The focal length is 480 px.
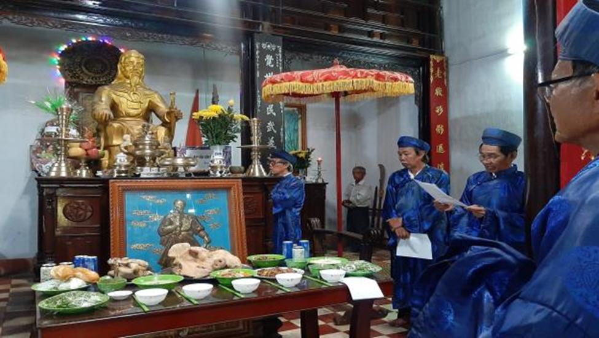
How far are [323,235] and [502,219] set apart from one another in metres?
1.31

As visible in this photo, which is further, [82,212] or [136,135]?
[136,135]

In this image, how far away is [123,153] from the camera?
3729 millimetres

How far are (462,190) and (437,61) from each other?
6.03 ft

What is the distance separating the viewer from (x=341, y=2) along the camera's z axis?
6320 mm

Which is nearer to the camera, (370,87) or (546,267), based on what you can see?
(546,267)

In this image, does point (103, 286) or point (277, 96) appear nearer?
point (103, 286)

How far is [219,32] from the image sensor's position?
18.2 ft

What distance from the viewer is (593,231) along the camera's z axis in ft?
2.21

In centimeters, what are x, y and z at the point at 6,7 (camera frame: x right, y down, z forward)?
(-279, -154, 461)

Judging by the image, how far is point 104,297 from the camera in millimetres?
1775

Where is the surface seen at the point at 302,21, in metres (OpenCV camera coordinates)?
(0.04, -1.83, 6.00)

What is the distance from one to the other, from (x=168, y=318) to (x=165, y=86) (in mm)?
5607

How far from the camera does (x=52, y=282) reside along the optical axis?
200 centimetres

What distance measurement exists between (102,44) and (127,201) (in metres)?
4.29

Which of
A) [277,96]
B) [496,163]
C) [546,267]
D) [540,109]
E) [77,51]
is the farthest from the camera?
[77,51]

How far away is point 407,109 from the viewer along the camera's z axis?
757 cm

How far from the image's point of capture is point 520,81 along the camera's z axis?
5812 mm

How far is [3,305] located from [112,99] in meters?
2.03

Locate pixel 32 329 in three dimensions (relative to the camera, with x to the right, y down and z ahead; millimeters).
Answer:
(-1857, 1116, 3363)

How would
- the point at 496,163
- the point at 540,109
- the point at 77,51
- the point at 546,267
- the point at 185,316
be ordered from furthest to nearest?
the point at 77,51 → the point at 496,163 → the point at 540,109 → the point at 185,316 → the point at 546,267

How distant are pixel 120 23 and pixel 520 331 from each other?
523 centimetres

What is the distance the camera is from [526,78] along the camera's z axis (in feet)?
8.07
